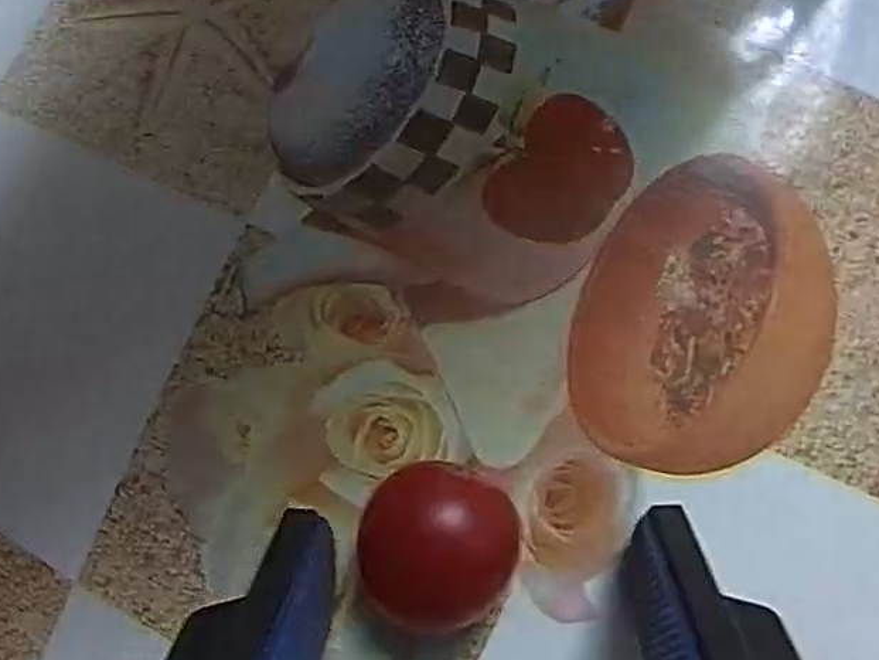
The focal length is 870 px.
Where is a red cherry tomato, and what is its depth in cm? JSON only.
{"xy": [440, 534], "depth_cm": 11.0}
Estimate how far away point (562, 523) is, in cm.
12.7
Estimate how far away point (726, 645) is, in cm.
8.1
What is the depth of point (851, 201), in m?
0.137
